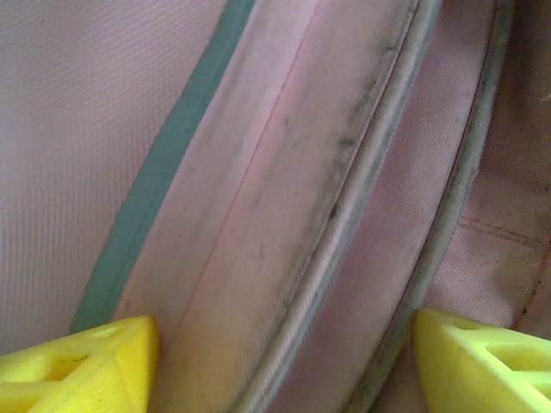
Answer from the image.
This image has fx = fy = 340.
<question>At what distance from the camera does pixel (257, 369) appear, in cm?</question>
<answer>Somewhere near 8.1 cm.</answer>
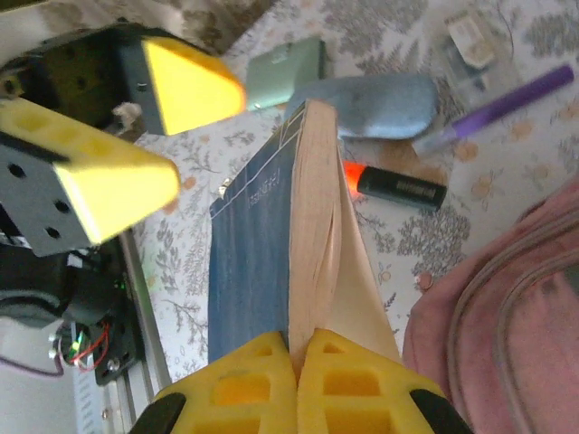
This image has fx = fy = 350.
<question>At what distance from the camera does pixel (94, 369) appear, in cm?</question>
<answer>Somewhere near 41.8 cm.</answer>
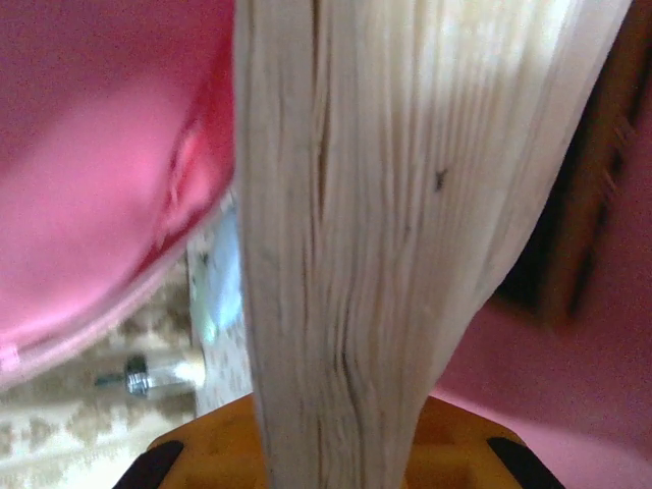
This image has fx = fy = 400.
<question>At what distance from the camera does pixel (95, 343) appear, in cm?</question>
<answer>Somewhere near 67.7 cm.</answer>
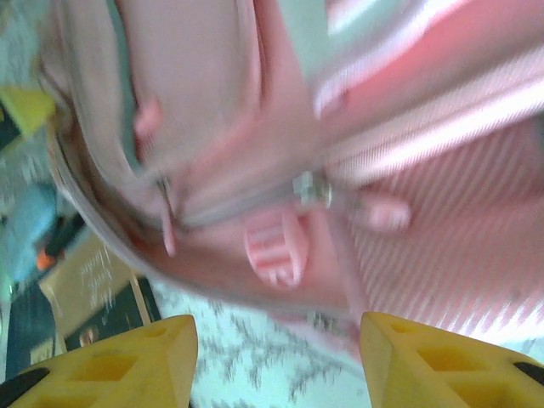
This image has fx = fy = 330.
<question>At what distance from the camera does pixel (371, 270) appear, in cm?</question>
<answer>Somewhere near 13.6 cm.</answer>
